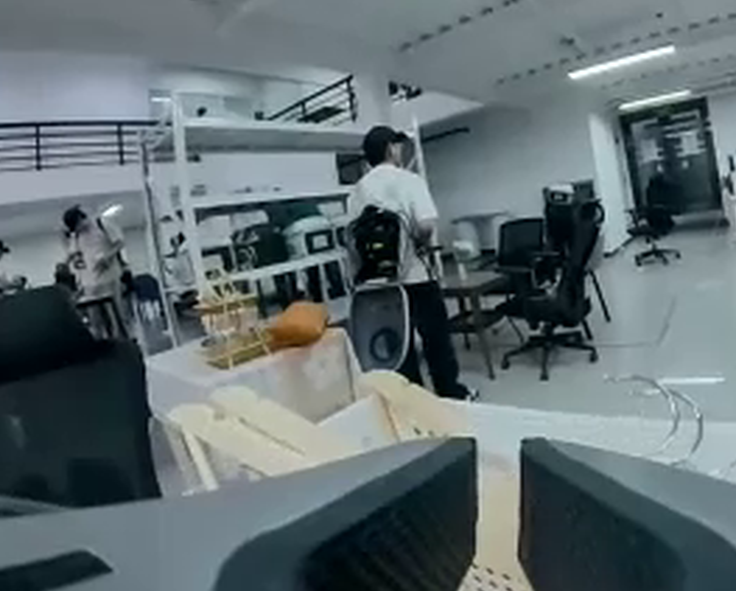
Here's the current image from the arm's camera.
Input: How far does the camera sit from the surface at (x=729, y=99)?
Output: 3.35 m
Input: How far does the camera sit from the surface at (x=174, y=138)?
Output: 2.32 m
Input: How far does the camera sit from the surface at (x=569, y=23)?
Output: 3.38 m
Input: How far does the camera sit from the surface at (x=314, y=250)?
Output: 3.10 m
Input: How far does the camera sit from the surface at (x=211, y=18)?
Output: 2.93 m
Input: How far does the camera sit from the surface at (x=242, y=12)?
Output: 2.64 m
Input: Tell me if the surface at (x=295, y=46) is beyond 8 m from the camera. Return a boolean.
Output: false
Input: how far is the surface at (x=211, y=18) from the surface at (x=174, y=138) in real life
Output: 1.37 m
